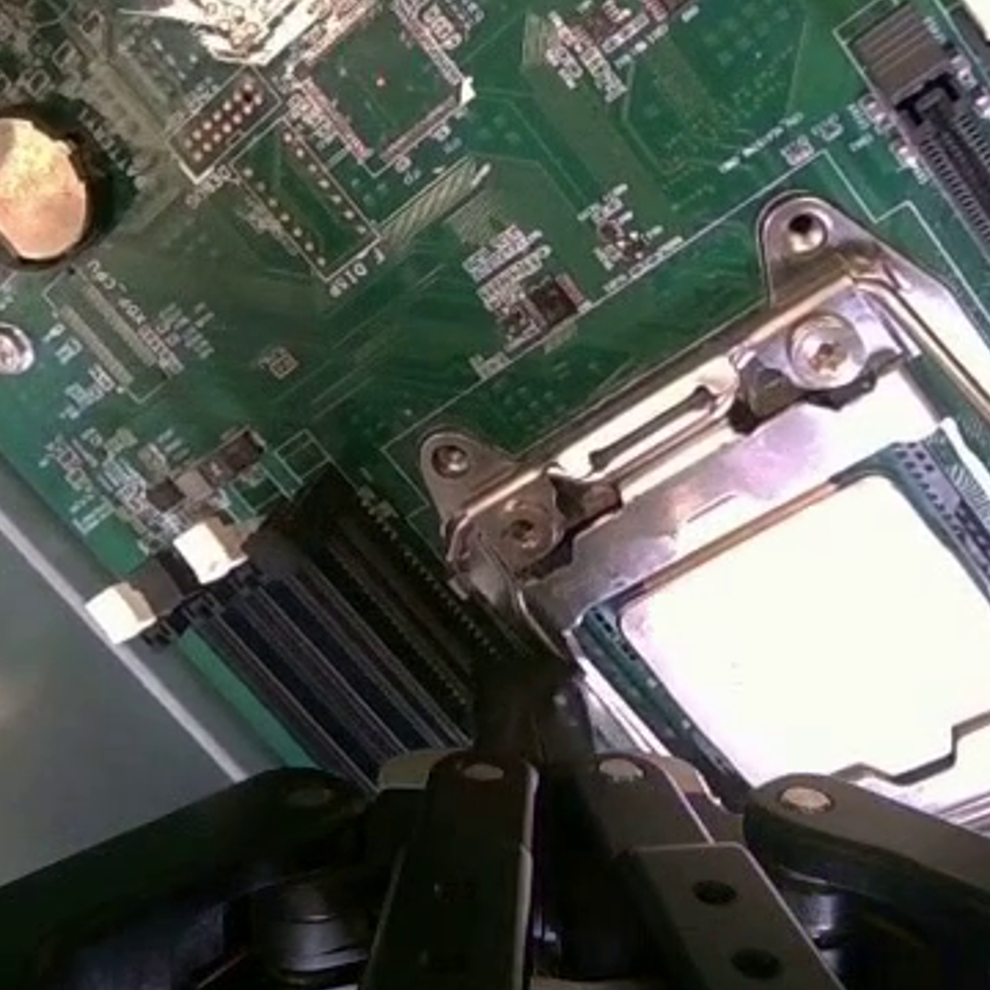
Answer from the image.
A vertical partition drawn in the image halfway between the cpu and the round coin battery seen at (20, 182) splits the picture in two. Which part holds the cpu: right or left?
right

Is the left half of the image free of the part of the green motherboard seen at (658, 130)?
yes

If the camera swivels sideways, in which direction, right or left, is the cpu lost before it is ever centred?
left

If this photo were rotated 90 degrees counterclockwise, would the socket end up above or below the round coin battery seen at (20, 182)?
above

If the green motherboard seen at (658, 130) swapped spots with whatever lies at the centre of the frame, would the centre item head left or right?
right

